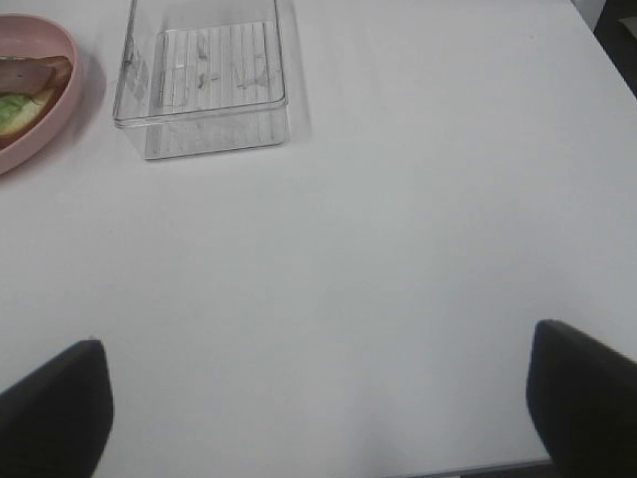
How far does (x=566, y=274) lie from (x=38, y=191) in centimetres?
39.3

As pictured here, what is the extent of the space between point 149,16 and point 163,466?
403mm

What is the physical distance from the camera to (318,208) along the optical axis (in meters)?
0.40

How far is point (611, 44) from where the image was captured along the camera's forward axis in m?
0.50

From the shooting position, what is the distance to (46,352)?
0.36 meters

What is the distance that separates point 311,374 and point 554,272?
171 mm

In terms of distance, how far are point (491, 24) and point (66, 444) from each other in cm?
51.4

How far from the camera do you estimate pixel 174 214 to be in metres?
0.41

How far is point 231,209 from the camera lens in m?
0.41

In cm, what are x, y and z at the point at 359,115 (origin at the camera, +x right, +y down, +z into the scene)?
(3.4, -10.3, 45.6)

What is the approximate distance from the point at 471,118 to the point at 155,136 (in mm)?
251

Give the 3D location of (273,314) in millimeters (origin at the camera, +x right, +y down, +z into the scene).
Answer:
(-29, 49, 360)

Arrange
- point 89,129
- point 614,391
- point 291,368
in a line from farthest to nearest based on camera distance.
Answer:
1. point 89,129
2. point 291,368
3. point 614,391

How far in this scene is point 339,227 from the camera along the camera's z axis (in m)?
0.39

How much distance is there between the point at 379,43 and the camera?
506mm

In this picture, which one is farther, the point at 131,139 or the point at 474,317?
the point at 131,139

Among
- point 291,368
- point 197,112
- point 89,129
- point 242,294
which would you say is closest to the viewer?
point 291,368

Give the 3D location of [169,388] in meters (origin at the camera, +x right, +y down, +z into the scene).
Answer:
(-0.091, 0.091, 0.337)

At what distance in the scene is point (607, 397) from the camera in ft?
0.31

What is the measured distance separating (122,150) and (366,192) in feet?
0.68

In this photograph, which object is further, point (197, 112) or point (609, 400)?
point (197, 112)

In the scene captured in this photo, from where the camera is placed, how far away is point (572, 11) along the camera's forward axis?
1.674ft

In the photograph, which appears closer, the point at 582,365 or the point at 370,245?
the point at 582,365
